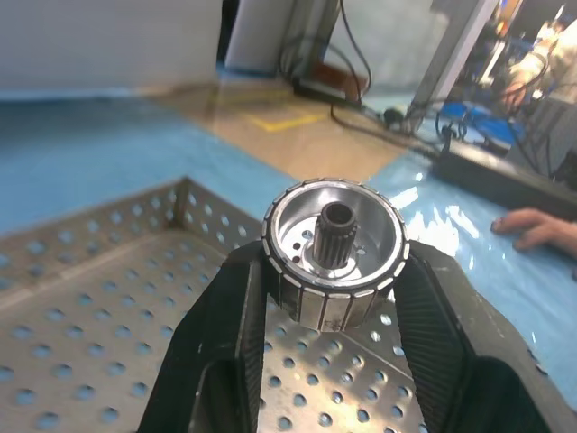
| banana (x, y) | no banana in view |
| metal roller position in the image | (334, 248) |
